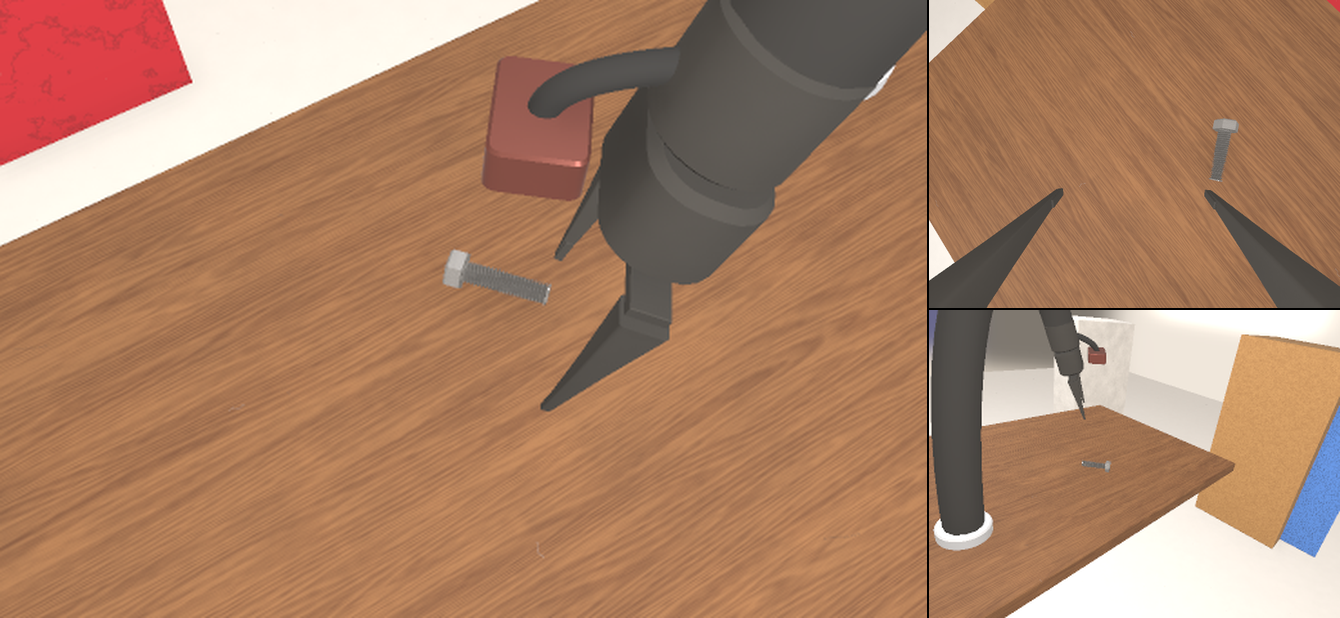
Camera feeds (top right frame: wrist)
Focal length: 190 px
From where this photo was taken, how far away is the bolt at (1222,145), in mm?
about 228 mm
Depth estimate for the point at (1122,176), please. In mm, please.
about 260 mm
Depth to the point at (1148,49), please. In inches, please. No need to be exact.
about 10 in
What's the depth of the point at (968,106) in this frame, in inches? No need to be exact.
about 12 in
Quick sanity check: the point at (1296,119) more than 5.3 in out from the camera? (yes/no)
yes
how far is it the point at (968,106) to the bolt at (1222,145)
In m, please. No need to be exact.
about 0.37 m
